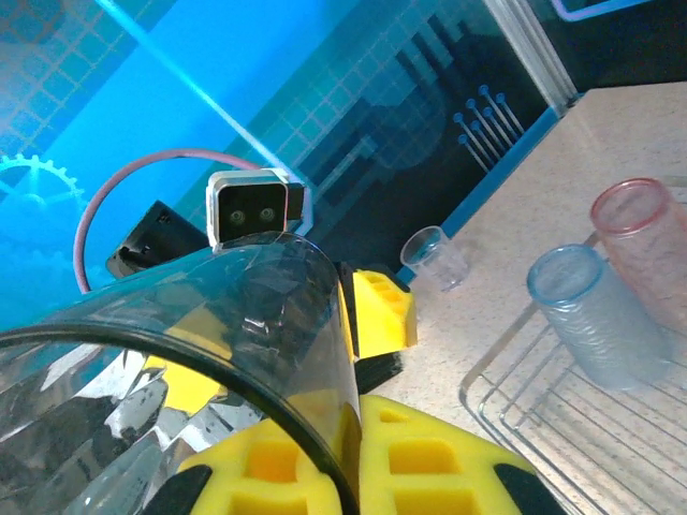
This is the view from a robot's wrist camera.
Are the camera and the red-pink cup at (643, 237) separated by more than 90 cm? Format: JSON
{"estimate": false}
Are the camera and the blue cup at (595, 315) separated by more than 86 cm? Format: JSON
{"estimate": false}
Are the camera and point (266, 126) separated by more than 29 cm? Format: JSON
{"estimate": true}
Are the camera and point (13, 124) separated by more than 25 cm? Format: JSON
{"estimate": true}
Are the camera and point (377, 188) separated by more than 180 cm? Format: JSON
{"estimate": false}
